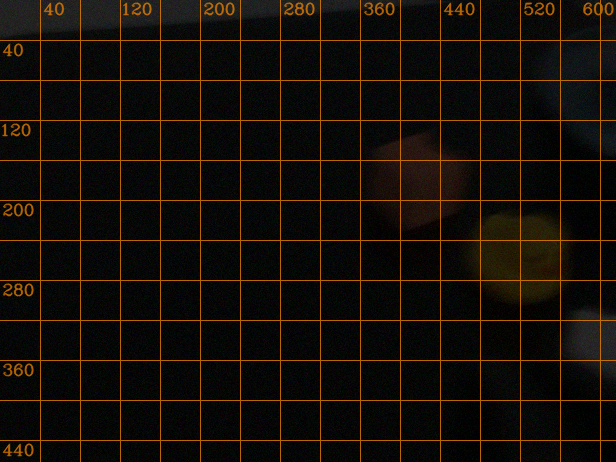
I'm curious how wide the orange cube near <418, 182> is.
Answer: Around 5.8 centimeters
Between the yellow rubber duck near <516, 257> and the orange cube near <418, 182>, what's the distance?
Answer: Around 6.9 centimeters
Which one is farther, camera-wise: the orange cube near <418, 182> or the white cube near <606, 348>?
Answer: The orange cube
